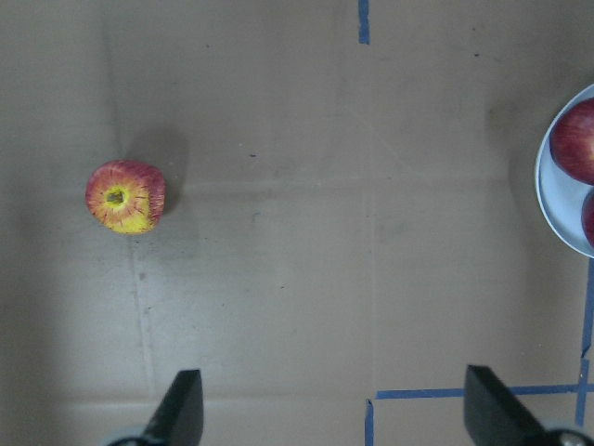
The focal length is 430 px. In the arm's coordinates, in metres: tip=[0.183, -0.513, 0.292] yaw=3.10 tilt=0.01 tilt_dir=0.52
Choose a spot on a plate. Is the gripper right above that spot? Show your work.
Plate: pixel (561, 194)
Spot straight below the gripper: (315, 250)
Error right in the picture ~ 0.246 m
Error up in the picture ~ 0.052 m
Picture right, in the arm's axes = (cos(yaw), sin(yaw)) = (cos(3.10), sin(3.10)) = (-0.999, 0.042)
Picture up, in the arm's axes = (-sin(yaw), cos(yaw)) = (-0.042, -0.999)
Move = error right * picture right + error up * picture up = 0.246 * (-0.999, 0.042) + 0.052 * (-0.042, -0.999) = (-0.248, -0.042) m
New position = tip + move = (0.183, -0.513) + (-0.248, -0.042) = (-0.065, -0.555) m
Length of the move = sqrt((-0.248)**2 + (-0.042)**2) = 0.252 m
Lined up (within 0.02 m)? 0.252 >= 0.02, so no
